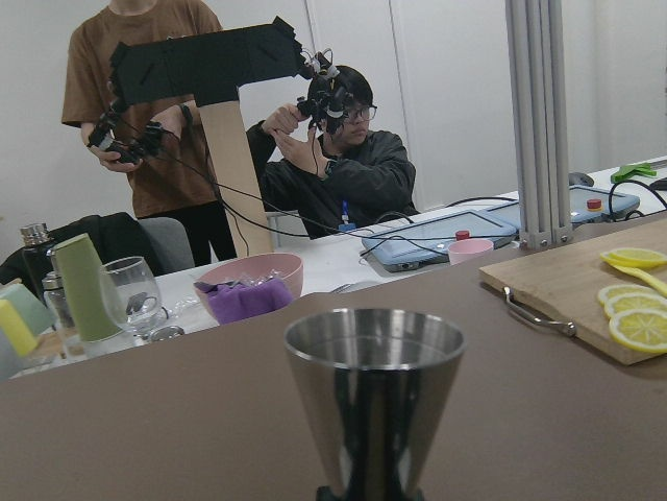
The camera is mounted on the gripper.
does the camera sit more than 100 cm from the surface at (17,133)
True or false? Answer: True.
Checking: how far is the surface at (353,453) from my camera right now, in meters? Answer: About 0.117 m.
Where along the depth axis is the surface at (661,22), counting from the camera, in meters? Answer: About 2.081 m.
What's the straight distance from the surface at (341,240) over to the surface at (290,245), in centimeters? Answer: About 14.7 cm.
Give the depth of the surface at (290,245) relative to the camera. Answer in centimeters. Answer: About 132.9 cm.
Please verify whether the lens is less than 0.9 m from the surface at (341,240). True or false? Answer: False.
